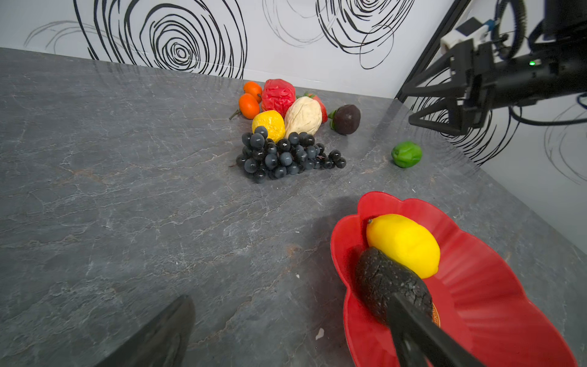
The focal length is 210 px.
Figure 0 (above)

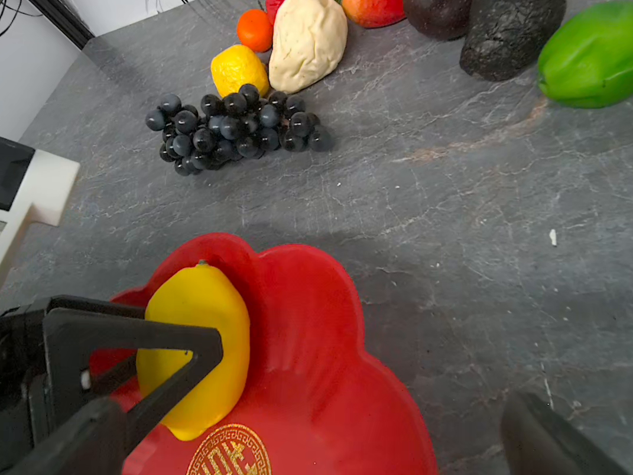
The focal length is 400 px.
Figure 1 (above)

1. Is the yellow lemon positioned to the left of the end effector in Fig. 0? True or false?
false
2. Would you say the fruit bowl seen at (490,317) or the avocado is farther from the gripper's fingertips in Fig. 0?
the fruit bowl
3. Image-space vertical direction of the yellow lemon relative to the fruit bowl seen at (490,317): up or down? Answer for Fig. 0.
up
